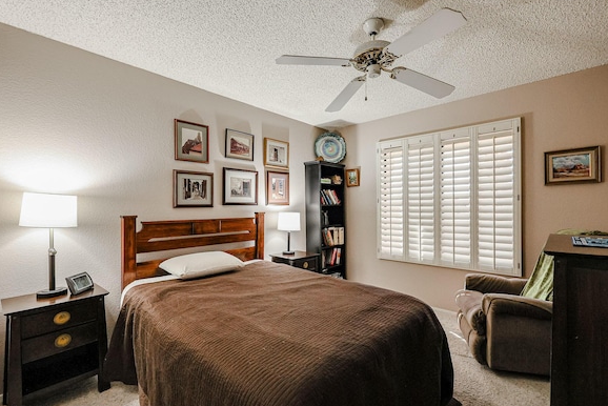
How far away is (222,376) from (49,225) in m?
1.69

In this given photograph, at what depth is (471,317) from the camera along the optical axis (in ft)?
7.38

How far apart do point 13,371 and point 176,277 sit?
3.46 ft

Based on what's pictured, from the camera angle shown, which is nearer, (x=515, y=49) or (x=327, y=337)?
(x=327, y=337)

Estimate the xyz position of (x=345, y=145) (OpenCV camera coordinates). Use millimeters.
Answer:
(670, -903, 4384)

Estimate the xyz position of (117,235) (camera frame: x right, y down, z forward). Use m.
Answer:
(-1.66, 0.29, 2.53)

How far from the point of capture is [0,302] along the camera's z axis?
202 cm

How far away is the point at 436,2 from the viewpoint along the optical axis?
1754 millimetres

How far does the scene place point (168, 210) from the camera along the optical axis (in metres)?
2.87

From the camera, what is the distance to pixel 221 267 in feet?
8.57

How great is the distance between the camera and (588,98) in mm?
2564

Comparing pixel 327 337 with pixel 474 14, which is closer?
pixel 327 337

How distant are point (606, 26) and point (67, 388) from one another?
4731 mm

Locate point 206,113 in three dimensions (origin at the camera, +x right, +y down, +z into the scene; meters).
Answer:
(-1.08, -1.00, 3.16)

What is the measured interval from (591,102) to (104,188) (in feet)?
14.9

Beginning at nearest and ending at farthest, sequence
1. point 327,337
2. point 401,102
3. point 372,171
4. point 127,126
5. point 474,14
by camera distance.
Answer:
1. point 327,337
2. point 474,14
3. point 127,126
4. point 401,102
5. point 372,171

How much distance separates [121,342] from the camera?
6.77 feet

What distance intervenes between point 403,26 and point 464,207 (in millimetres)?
2188

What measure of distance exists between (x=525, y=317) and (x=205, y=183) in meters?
3.17

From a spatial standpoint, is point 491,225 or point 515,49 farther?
point 491,225

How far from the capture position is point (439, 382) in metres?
1.58

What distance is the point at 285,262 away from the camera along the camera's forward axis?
3449 millimetres

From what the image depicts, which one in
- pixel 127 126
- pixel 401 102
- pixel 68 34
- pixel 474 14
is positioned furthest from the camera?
pixel 401 102
